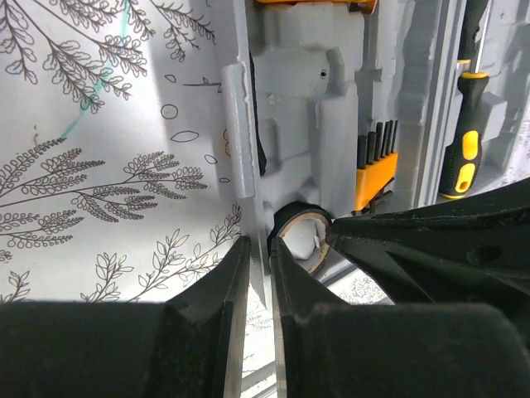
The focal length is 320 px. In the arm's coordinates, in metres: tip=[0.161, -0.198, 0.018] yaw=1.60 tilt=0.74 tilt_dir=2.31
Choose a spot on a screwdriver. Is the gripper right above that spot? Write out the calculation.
Screwdriver: at (464, 152)
Going straight down, the gripper lands at: (258, 243)
Offset right in the picture ≈ 0.163 m
Offset up in the picture ≈ 0.020 m
Picture right, in the arm's axes = (cos(yaw), sin(yaw)) = (cos(1.60), sin(1.60)) = (-0.029, 1.000)
Picture up, in the arm's axes = (-sin(yaw), cos(yaw)) = (-1.000, -0.029)
Move = offset right × picture right + offset up × picture up = 0.163 × (-0.029, 1.000) + 0.020 × (-1.000, -0.029) = (-0.025, 0.162) m
Target = tip + move = (0.161, -0.198) + (-0.025, 0.162) = (0.136, -0.036) m
Distance to move = √((-0.025)² + 0.162²) = 0.164 m
Lined up (within 0.02 m)? 0.164 ≥ 0.02, so no
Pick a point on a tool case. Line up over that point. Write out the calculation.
Tool case: at (337, 70)
Going straight down, the gripper lands at: (258, 243)
Offset right in the picture ≈ 0.037 m
Offset up in the picture ≈ 0.074 m
Picture right, in the arm's axes = (cos(yaw), sin(yaw)) = (cos(1.60), sin(1.60)) = (-0.029, 1.000)
Picture up, in the arm's axes = (-sin(yaw), cos(yaw)) = (-1.000, -0.029)
Move = offset right × picture right + offset up × picture up = 0.037 × (-0.029, 1.000) + 0.074 × (-1.000, -0.029) = (-0.075, 0.035) m
Target = tip + move = (0.161, -0.198) + (-0.075, 0.035) = (0.086, -0.163) m
Distance to move = √((-0.075)² + 0.035²) = 0.083 m
Lined up before the move (within 0.02 m)? 0.083 ≥ 0.02, so no
